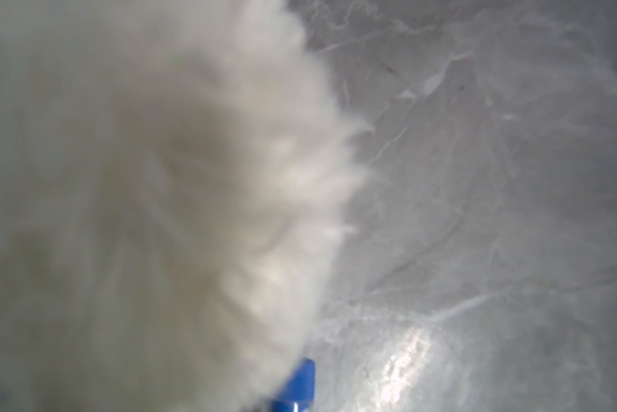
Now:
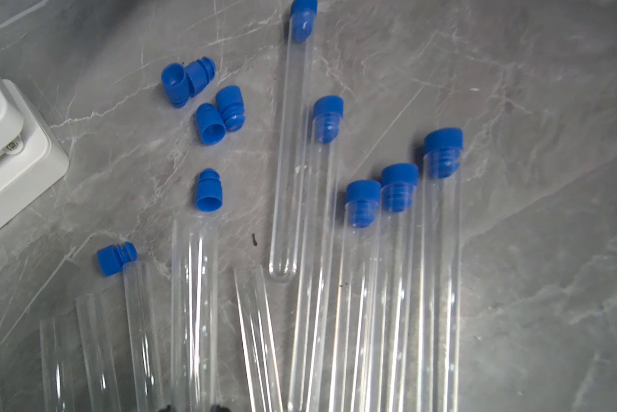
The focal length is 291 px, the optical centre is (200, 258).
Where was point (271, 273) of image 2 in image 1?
out of view
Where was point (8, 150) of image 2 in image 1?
out of view
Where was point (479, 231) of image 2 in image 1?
out of view
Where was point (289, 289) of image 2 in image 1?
out of view
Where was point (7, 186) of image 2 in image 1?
out of view
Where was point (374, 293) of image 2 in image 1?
out of view
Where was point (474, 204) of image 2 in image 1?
out of view
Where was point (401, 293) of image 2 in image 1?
out of view
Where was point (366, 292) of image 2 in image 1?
out of view
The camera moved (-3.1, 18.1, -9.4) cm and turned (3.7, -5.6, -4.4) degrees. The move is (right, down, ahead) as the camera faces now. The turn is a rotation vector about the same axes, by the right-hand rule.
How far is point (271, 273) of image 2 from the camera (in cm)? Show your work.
Match in image 1: out of view, so can't triangulate
Estimated depth ≈ 16.0 cm
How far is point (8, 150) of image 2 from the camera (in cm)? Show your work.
Match in image 1: out of view, so can't triangulate
Estimated depth ≈ 16.9 cm
